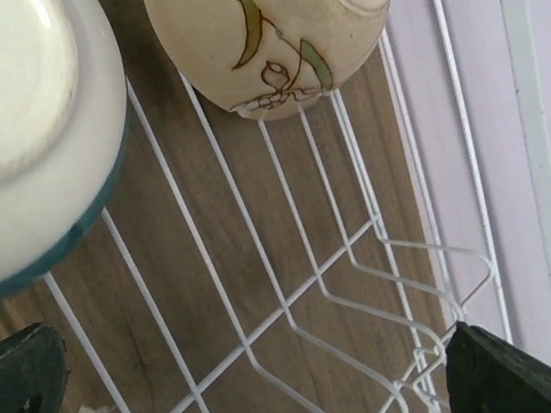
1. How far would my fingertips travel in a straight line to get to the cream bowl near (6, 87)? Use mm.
about 73 mm
